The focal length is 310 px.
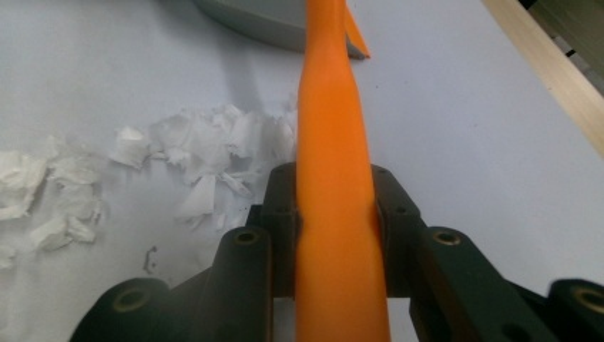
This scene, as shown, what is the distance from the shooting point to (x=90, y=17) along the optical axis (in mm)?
205

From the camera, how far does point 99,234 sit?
0.139 meters

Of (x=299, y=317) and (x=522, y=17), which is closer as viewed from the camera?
(x=299, y=317)

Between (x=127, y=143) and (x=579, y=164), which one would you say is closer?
(x=127, y=143)

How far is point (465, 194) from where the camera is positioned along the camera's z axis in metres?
0.188

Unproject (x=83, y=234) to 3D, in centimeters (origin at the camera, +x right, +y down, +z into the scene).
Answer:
(-9.8, 2.9, 13.7)

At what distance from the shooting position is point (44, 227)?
0.444ft

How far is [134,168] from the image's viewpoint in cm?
15.8

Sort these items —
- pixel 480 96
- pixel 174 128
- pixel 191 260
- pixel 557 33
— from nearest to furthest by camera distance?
pixel 191 260 → pixel 174 128 → pixel 480 96 → pixel 557 33

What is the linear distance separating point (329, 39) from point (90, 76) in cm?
16.5

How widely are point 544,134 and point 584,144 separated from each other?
0.033m

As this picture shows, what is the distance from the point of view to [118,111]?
17.3 cm

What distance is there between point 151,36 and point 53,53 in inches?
2.24

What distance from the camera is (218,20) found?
8.73 inches

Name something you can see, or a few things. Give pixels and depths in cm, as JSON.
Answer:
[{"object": "handle", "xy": [335, 177], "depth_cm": 6.9}]

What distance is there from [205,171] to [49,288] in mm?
80

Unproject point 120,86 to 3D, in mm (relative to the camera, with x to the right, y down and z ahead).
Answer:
(-107, -50, 182)

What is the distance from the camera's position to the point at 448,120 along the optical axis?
0.717ft
